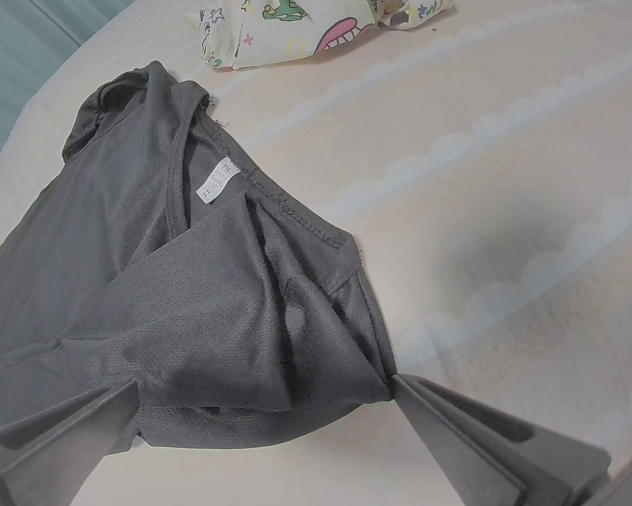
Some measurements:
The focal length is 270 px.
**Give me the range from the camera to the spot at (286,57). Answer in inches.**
It's about 7 inches away.

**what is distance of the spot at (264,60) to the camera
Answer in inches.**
Its depth is about 7 inches.

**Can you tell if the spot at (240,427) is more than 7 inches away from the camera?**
no

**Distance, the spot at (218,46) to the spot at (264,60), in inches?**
Somewhere around 2 inches.

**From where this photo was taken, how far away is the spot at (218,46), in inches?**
It's about 8 inches away.

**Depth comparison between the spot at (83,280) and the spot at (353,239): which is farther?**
I think the spot at (83,280).

